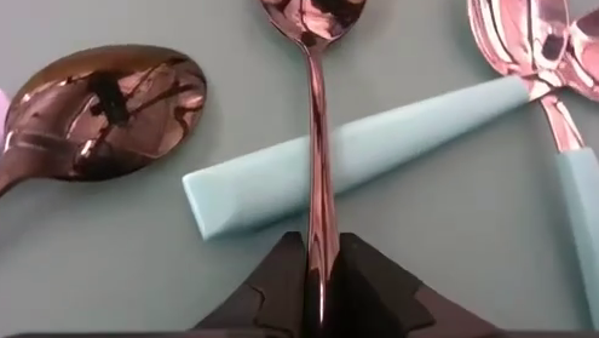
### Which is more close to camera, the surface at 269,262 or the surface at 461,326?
the surface at 461,326

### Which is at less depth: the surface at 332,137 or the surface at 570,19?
the surface at 332,137

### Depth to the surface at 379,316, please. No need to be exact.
7 centimetres

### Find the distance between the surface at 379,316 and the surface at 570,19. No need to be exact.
14 centimetres

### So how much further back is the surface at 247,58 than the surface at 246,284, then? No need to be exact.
4 centimetres

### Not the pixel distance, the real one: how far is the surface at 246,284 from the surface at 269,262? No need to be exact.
1 centimetre

